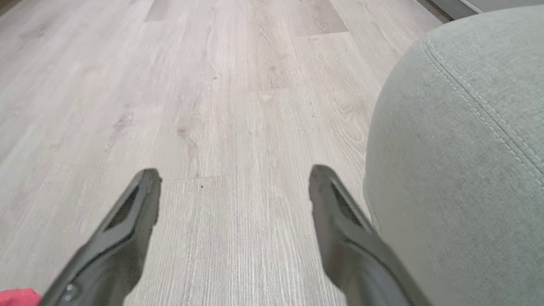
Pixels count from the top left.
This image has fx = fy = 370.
Comparing the point at x=292, y=98 with the point at x=248, y=37, the nearer to the camera is the point at x=292, y=98.
In camera coordinates, the point at x=251, y=223 has a depth of 672 mm.
As the crow flies, the point at x=292, y=98 to the point at x=185, y=200 is 397 mm.
The point at x=258, y=123 is at a depth of 890 mm.
The point at x=431, y=101 sits 354 mm from the camera.
The depth at the point at x=147, y=136 is 882 mm.
Looking through the camera, the point at x=185, y=200 is about 721 mm away.
